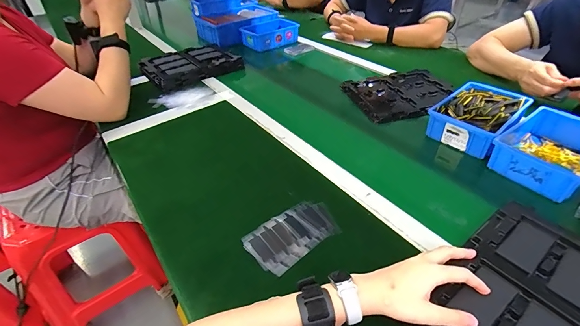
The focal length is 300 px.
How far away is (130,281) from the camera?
1.066 metres

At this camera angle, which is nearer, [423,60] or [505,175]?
[505,175]

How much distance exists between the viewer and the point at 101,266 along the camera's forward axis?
4.546ft

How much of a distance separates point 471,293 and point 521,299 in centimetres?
5.6

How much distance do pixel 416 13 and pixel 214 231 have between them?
118.4 cm

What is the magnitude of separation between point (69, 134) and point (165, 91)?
0.265 meters

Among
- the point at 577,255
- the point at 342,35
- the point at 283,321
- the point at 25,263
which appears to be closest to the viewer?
the point at 283,321

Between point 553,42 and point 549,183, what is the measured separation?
62.1 centimetres

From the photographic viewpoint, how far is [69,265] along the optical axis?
4.343ft

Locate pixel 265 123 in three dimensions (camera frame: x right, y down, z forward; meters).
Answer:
(-0.059, -0.097, 0.727)

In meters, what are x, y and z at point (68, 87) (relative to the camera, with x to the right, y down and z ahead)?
(-0.470, -0.160, 0.645)

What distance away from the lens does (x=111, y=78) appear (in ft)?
2.398

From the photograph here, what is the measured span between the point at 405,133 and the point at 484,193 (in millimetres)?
233

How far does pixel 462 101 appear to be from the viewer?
66.5 cm

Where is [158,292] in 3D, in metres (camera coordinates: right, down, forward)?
(-0.493, 0.485, 1.155)

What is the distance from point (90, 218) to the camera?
0.828m

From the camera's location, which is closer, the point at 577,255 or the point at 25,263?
the point at 577,255

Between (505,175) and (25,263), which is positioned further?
(25,263)

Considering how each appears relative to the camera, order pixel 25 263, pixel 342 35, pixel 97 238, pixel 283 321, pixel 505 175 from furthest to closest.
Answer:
pixel 97 238 → pixel 342 35 → pixel 25 263 → pixel 505 175 → pixel 283 321

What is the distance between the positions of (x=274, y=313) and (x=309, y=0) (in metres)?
1.592

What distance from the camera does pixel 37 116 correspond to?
0.679 meters

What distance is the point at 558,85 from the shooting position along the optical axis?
0.670 m

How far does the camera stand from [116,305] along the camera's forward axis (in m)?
1.079
